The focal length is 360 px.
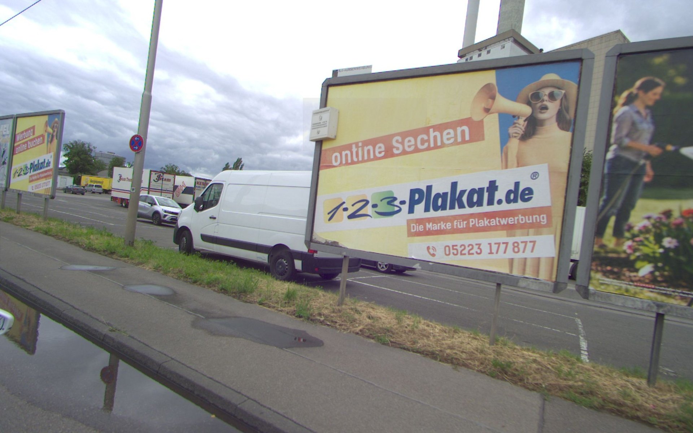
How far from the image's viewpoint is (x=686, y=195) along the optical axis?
11.9ft

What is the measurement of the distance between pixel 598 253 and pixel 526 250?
719 millimetres

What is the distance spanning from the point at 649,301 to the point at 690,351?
503cm

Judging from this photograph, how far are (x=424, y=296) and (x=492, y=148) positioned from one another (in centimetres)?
479

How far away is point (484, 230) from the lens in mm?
4632

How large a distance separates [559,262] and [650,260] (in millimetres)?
821

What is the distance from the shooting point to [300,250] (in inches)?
299

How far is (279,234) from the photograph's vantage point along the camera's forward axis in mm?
7953

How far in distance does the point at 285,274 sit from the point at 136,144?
4684 mm

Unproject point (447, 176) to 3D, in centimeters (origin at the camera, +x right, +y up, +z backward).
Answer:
(137, 66, -491)

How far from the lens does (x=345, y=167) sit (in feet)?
18.9

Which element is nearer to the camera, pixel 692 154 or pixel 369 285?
pixel 692 154

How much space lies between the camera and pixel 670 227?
368 centimetres

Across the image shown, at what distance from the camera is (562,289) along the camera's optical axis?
4082mm

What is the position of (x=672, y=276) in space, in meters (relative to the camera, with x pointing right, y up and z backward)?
(3.32, -0.50, -3.65)

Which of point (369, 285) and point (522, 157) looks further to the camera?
point (369, 285)

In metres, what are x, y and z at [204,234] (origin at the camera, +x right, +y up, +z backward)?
(-3.77, -0.20, -9.38)

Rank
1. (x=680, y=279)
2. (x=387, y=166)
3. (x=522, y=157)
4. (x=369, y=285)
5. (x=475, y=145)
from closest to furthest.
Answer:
1. (x=680, y=279)
2. (x=522, y=157)
3. (x=475, y=145)
4. (x=387, y=166)
5. (x=369, y=285)

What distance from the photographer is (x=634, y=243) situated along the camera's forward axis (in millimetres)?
3826

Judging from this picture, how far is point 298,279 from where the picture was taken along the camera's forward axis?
8551mm

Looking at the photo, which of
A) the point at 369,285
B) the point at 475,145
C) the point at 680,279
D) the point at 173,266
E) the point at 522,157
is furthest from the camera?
the point at 369,285

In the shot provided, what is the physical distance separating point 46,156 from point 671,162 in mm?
15575
